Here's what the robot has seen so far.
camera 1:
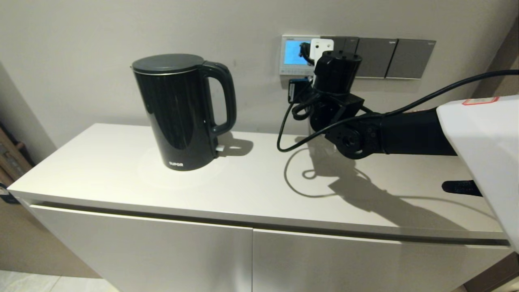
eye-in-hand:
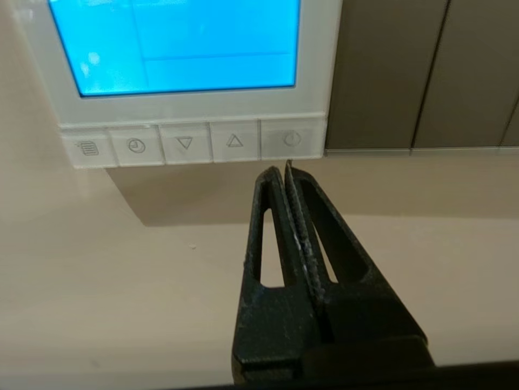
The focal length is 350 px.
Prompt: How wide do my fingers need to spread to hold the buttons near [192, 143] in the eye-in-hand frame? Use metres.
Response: It measures about 0.016 m.

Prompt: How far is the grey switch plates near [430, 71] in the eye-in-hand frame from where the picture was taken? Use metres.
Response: The grey switch plates near [430, 71] in the eye-in-hand frame sits about 0.098 m away.

